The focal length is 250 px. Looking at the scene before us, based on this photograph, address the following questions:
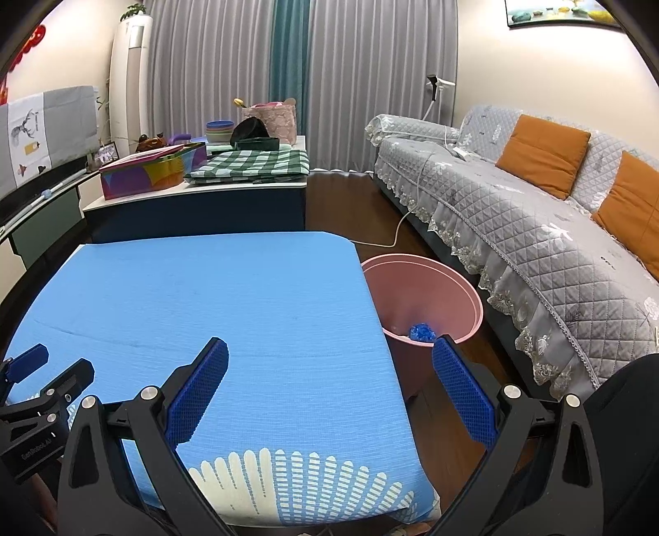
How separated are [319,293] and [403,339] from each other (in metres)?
0.136

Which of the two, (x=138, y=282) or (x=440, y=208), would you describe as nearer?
(x=138, y=282)

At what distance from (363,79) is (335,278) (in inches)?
86.38

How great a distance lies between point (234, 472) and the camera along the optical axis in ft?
0.511

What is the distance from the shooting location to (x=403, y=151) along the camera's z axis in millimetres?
1218

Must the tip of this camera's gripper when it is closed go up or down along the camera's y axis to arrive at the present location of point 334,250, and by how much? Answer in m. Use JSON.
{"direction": "up", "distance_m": 0.074}

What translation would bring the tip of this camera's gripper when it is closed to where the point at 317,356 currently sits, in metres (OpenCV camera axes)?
(-0.015, 0.059, 0.144)

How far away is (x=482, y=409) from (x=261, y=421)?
206mm

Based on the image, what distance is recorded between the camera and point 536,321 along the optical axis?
1.402 feet

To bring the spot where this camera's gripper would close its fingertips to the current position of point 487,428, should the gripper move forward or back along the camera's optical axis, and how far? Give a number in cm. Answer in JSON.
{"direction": "back", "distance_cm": 7.3}

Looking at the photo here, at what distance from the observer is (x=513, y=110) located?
1028mm

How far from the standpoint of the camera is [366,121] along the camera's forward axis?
1996mm

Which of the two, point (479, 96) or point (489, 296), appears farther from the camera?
point (479, 96)

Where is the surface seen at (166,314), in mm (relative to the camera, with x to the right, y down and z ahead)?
(-230, 62, 301)

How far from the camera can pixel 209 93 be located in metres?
1.652

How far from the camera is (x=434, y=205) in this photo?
94.2 centimetres

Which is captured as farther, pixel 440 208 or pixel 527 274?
pixel 440 208

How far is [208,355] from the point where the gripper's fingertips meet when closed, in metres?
0.064

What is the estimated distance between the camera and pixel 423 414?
48.4 cm

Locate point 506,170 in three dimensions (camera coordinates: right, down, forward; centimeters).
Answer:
(93.6, -52.9, 101.7)

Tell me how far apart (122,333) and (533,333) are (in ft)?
2.578

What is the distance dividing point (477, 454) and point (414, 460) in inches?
16.36

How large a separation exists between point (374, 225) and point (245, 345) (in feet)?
3.675

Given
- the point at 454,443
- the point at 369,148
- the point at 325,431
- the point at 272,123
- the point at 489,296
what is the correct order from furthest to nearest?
1. the point at 369,148
2. the point at 272,123
3. the point at 489,296
4. the point at 454,443
5. the point at 325,431

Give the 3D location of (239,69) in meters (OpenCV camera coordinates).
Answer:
(-0.776, -1.741, 1.567)

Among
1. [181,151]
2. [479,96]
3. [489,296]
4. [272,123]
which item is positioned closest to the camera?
[181,151]

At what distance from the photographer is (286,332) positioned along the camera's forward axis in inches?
11.80
